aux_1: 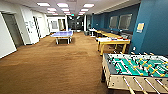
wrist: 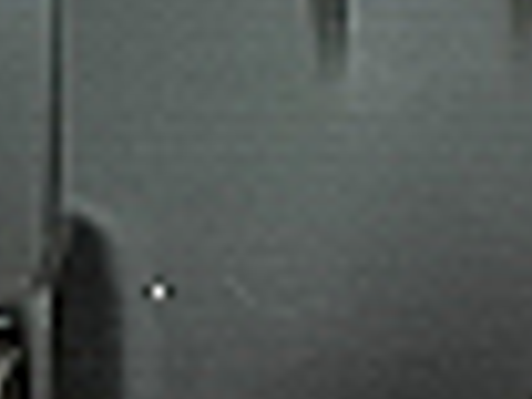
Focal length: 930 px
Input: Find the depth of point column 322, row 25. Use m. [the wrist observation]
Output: 0.427
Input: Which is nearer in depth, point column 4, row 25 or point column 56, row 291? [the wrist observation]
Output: point column 56, row 291
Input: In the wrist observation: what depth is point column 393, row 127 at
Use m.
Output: 0.422
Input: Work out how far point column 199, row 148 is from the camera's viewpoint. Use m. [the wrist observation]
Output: 0.427
